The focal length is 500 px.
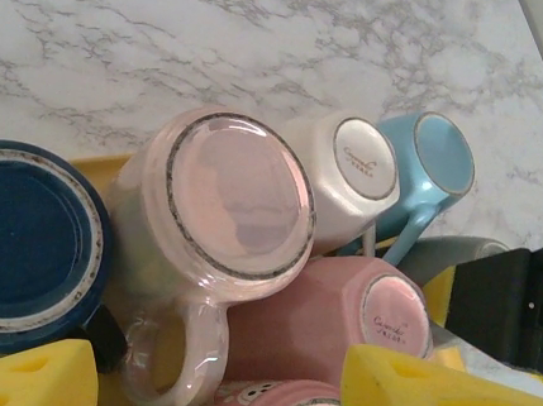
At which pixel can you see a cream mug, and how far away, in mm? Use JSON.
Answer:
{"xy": [358, 158], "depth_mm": 266}

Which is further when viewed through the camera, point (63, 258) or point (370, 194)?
point (370, 194)

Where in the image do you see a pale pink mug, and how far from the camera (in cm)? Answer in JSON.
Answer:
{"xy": [229, 204], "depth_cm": 20.0}

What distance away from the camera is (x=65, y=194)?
0.190 m

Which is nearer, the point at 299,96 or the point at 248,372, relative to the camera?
the point at 248,372

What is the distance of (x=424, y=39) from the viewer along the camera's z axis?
1.865 ft

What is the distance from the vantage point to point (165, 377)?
245 millimetres

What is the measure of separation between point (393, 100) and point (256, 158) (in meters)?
0.319

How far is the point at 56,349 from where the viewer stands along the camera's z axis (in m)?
0.081

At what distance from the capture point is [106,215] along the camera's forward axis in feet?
0.657

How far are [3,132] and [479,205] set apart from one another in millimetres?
447

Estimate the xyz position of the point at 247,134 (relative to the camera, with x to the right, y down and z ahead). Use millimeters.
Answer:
(-11, -29, 214)

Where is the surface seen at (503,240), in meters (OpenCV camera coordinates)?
(0.235, 0.039, 0.533)

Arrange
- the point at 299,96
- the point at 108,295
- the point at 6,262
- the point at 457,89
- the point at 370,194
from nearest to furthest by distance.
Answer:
the point at 6,262
the point at 108,295
the point at 370,194
the point at 299,96
the point at 457,89

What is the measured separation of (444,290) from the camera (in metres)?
0.304

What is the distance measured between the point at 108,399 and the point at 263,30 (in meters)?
0.311

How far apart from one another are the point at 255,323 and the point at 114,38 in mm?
213

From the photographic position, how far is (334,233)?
265 millimetres

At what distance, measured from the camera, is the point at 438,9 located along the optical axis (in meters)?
0.607
